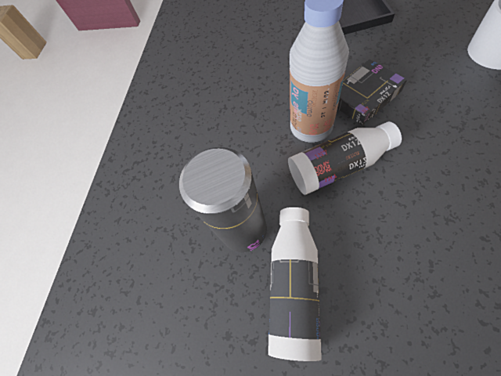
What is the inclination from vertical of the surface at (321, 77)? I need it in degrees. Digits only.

0

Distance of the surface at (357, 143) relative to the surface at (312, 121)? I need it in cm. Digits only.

6

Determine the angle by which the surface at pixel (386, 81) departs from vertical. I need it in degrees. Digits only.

90

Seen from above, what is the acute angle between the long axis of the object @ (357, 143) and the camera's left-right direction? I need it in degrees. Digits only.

23

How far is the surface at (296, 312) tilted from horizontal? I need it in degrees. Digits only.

3

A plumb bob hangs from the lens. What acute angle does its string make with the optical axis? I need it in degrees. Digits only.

27

